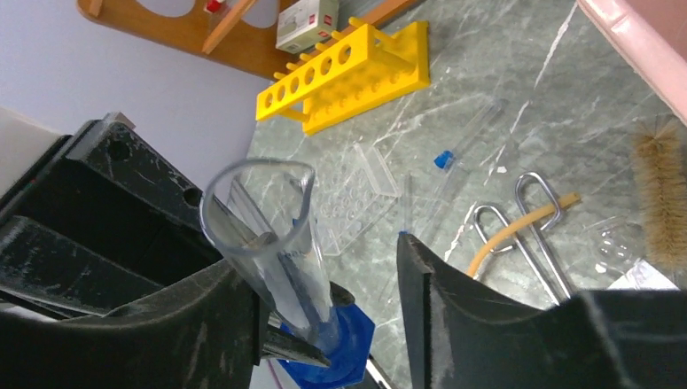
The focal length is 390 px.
line length the spot at pixel x=380, y=169 to the spot at pixel x=292, y=93 (cm)	14.4
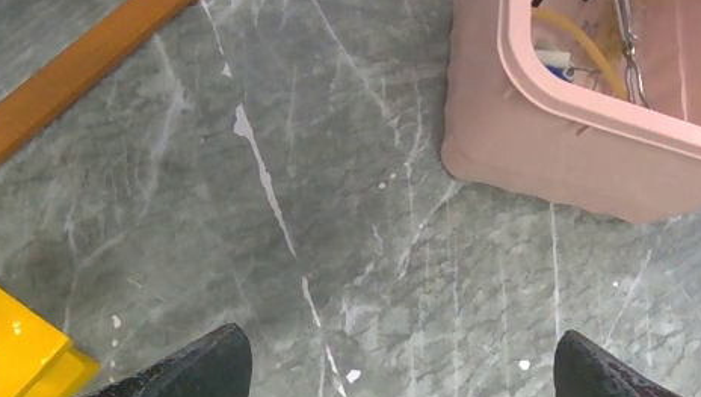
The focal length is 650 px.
line length the spot at pixel x=94, y=171 to the spot at pixel x=528, y=3 (cm)	24.5
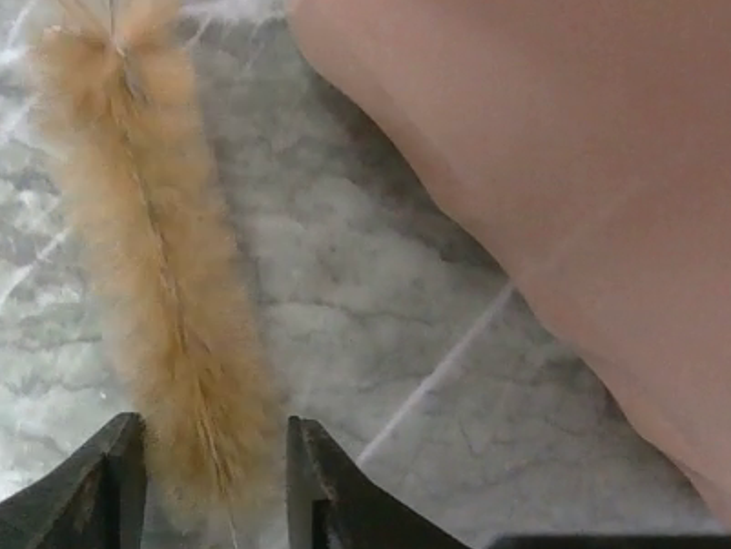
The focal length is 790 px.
line length the spot at pixel x=301, y=31 to the spot at pixel x=206, y=475 (cm)	8.5
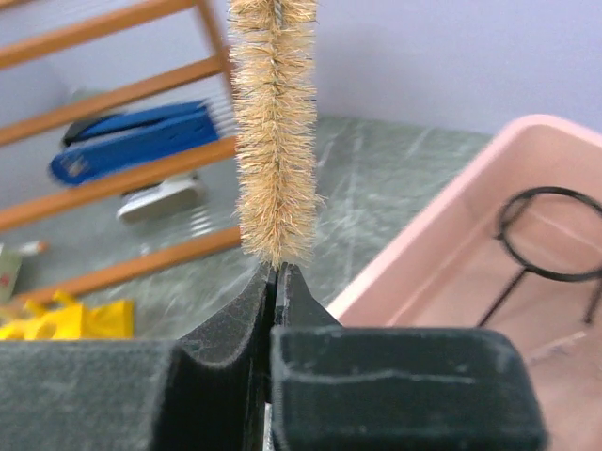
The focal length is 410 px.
line length the spot at pixel x=71, y=316 to the spot at pixel x=181, y=140 (cm)	19.3
